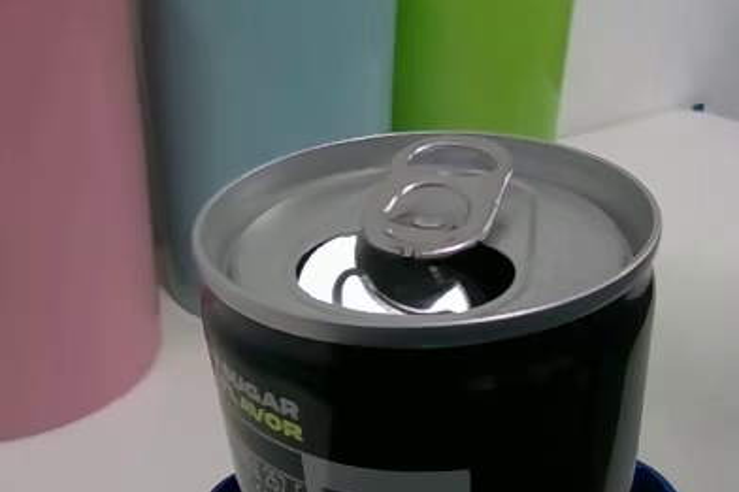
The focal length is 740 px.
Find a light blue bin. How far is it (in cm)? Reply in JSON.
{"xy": [230, 55], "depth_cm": 40.0}
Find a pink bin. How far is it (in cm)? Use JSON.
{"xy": [76, 259], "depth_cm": 35.6}
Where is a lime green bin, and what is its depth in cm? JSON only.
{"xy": [466, 32], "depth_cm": 49.9}
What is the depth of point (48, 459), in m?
0.358
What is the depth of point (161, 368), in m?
0.429
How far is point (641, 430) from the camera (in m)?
0.401
